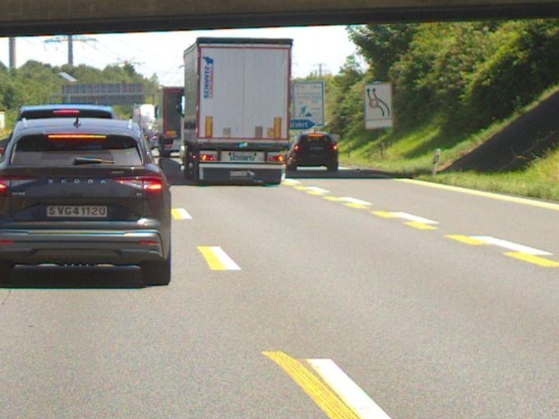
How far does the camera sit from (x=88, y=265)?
87.9 feet

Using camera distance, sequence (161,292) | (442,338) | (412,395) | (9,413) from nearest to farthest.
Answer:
(9,413)
(412,395)
(442,338)
(161,292)

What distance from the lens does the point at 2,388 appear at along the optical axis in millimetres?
16429

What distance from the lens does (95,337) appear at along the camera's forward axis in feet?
66.9

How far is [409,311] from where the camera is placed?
937 inches

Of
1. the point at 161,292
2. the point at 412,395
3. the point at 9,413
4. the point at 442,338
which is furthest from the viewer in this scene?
the point at 161,292

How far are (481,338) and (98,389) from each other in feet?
17.2

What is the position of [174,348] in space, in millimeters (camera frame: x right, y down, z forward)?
(-725, 946, 19550)

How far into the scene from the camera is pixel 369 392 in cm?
1644

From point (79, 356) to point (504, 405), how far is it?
151 inches

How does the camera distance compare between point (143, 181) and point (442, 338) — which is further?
point (143, 181)

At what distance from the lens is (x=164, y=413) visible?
15.2m

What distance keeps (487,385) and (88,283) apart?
10.6 metres

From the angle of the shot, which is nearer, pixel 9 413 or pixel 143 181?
pixel 9 413

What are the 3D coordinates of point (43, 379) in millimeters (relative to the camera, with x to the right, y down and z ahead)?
(-1421, 1023, 17141)

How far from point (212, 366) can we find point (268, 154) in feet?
193

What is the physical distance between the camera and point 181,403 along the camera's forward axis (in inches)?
618

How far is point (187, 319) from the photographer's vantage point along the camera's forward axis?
22.4m

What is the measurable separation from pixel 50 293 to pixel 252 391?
9353 mm

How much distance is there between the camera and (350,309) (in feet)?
79.0

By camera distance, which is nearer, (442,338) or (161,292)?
(442,338)

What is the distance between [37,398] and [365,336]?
551 centimetres

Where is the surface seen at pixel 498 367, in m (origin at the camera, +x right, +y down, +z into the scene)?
(1.40, 1.01, 18.36)
